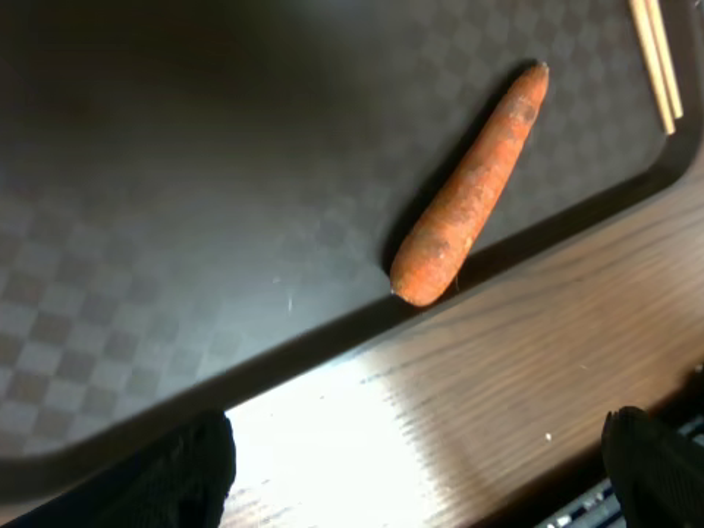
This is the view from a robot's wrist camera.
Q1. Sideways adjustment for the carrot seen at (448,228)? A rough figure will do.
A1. 14 mm right or so.

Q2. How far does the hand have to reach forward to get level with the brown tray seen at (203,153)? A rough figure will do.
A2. Still 122 mm.

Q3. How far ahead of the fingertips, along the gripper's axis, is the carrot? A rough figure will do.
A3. 124 mm or so.

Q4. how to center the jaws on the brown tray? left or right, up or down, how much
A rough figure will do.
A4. Correction is 86 mm left and 28 mm up.

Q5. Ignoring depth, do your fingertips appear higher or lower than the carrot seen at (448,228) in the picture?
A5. The fingertips are lower in the picture.

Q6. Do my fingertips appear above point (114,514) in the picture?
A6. Yes.

